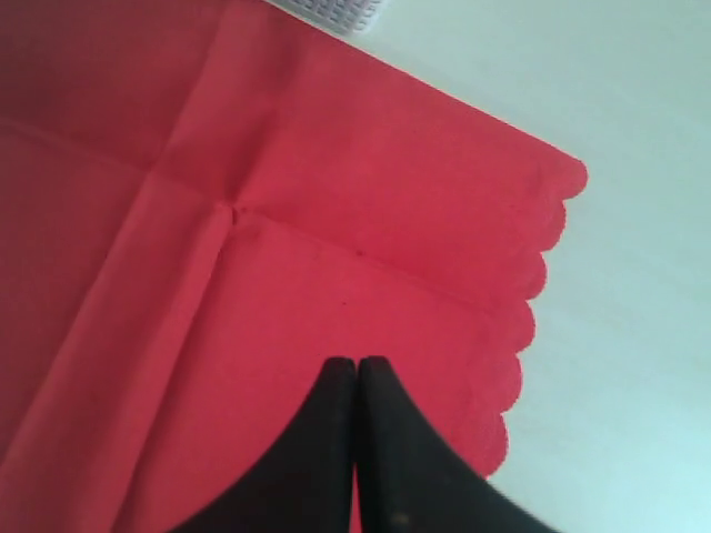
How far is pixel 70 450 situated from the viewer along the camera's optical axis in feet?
0.867

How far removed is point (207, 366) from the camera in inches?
11.41

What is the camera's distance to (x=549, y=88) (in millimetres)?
396

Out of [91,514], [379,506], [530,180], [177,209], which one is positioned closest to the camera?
[379,506]

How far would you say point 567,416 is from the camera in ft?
1.122

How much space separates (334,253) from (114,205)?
0.403 ft

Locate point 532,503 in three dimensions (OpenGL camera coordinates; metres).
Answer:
(0.105, -0.152, -0.324)

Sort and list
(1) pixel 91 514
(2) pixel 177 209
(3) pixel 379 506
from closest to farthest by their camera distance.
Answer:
(3) pixel 379 506
(1) pixel 91 514
(2) pixel 177 209

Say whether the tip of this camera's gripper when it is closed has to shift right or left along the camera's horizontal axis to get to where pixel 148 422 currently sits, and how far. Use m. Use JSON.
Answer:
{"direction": "left", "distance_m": 0.104}

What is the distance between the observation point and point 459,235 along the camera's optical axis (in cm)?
34.6

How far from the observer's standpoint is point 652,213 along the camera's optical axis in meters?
0.397

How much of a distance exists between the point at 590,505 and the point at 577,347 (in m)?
0.094

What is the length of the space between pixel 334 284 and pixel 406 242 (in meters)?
0.053

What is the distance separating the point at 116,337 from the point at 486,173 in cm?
24.0

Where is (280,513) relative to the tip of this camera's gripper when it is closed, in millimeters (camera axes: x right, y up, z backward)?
(-10, 3, 56)

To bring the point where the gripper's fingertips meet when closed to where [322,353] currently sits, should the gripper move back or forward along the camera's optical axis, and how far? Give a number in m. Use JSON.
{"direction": "forward", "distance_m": 0.188}

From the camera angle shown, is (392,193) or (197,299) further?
(392,193)

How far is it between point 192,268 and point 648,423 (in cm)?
30.2

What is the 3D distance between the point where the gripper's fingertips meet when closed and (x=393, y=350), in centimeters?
20.3

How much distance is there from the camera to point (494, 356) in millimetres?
337

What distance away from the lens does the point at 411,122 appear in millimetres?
350

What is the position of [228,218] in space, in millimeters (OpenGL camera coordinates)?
(-70, 15, -309)

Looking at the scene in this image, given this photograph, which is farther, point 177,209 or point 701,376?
point 701,376

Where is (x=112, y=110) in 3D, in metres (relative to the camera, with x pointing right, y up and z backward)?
(-0.133, 0.074, -0.306)

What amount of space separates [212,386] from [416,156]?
183mm

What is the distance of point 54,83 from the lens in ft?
0.987
